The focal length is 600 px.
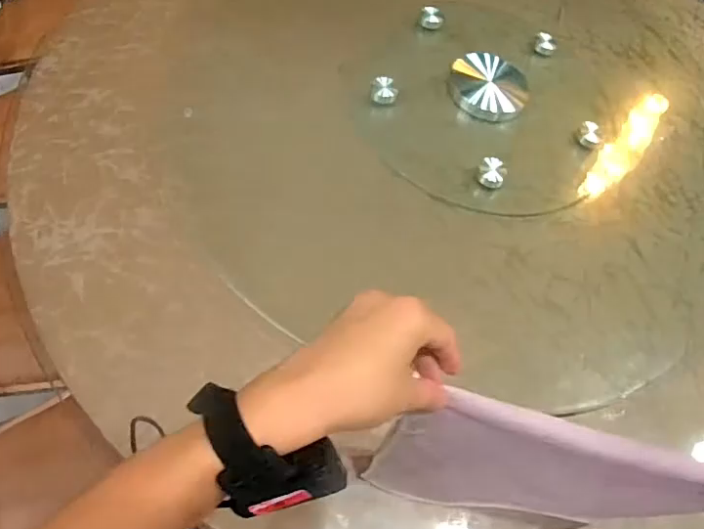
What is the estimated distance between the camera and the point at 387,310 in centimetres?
33.8

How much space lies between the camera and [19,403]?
130.6 cm

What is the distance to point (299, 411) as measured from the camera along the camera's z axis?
29.8cm

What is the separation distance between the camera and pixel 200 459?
11.52 inches

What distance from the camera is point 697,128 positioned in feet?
3.435

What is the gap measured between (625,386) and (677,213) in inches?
14.30

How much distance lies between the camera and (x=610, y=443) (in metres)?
0.405

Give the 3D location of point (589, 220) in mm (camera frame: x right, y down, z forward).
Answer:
(378, -77, 915)

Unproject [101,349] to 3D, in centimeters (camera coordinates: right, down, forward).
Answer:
(-31.9, 10.1, 71.5)

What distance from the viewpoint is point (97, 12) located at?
3.240 feet

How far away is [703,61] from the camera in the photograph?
1.165m

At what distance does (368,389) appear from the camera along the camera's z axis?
31.2cm

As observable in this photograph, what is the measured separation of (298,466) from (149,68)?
0.815 meters

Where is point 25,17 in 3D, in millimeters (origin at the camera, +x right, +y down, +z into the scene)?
(-834, -664, 1299)
